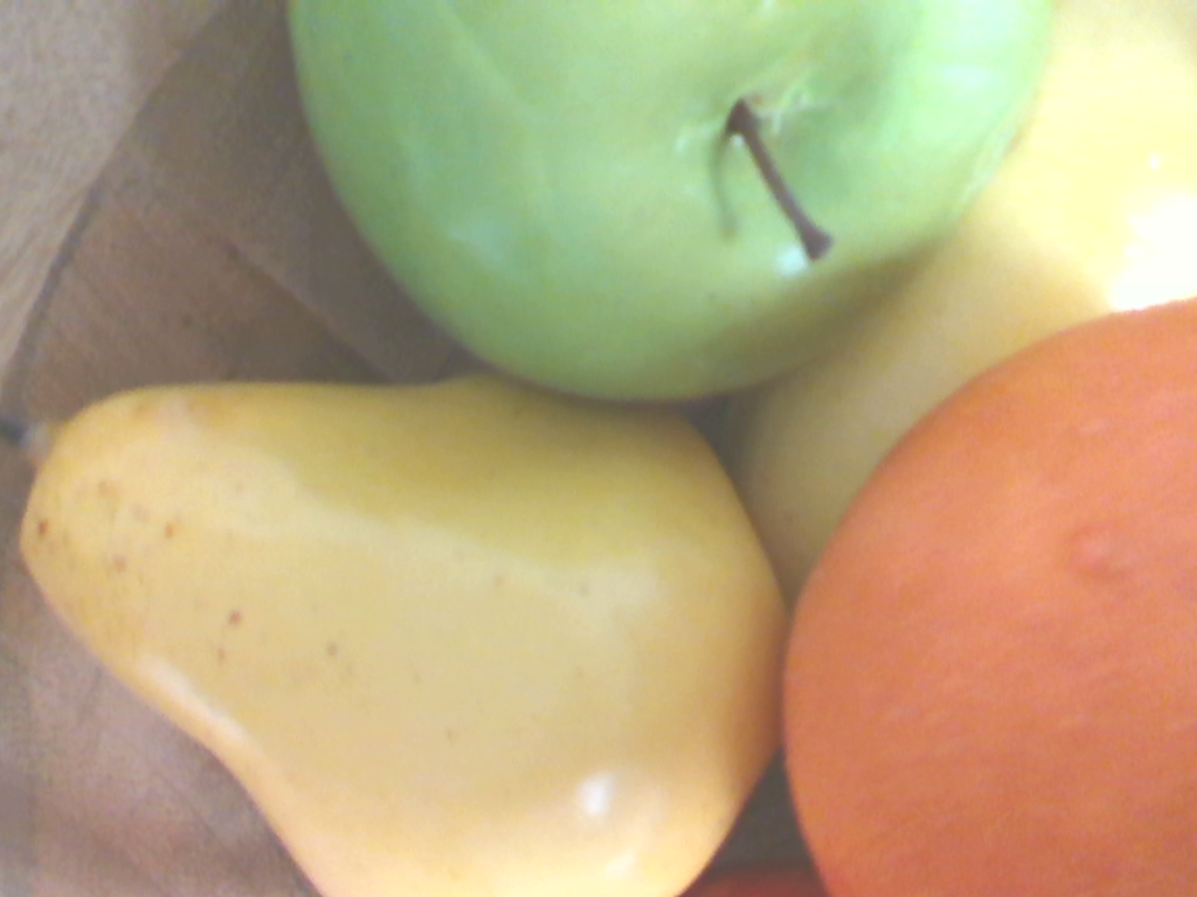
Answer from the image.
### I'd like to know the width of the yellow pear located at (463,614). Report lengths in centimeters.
7.2 centimeters

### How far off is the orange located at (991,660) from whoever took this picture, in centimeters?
10.4 centimeters

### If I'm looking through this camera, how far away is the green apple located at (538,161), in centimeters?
11.2 centimeters

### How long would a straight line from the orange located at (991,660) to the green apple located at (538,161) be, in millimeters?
57 millimeters

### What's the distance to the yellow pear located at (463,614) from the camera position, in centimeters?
12.8 centimeters

